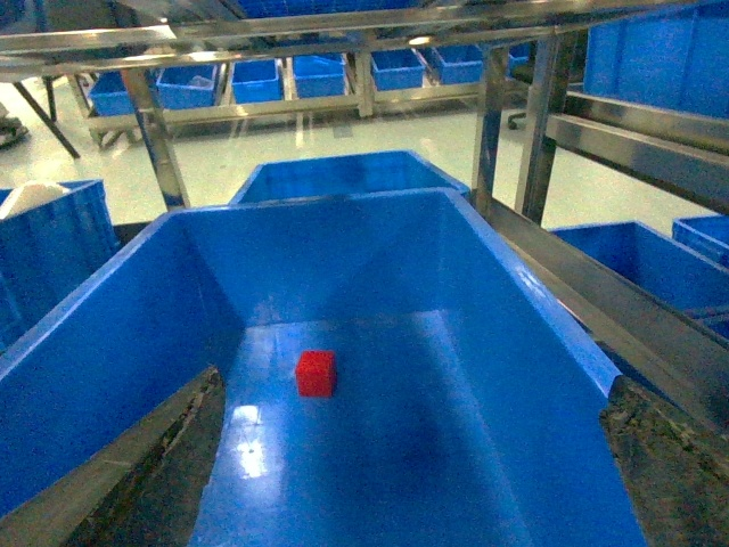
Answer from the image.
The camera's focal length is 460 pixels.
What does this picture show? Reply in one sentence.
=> A small red block sits inside a large blue plastic bin, with metal racks and more blue bins around it.
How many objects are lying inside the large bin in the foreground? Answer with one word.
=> One
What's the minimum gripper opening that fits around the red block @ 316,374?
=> 0.043 m.
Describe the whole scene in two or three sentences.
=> A large, open blue bin fills the foreground, holding only a small red block, and dark gripper fingers show at the lower left and right edges. Around and behind it are metal racks and many more blue bins. A pale, shiny floor is visible in the background.
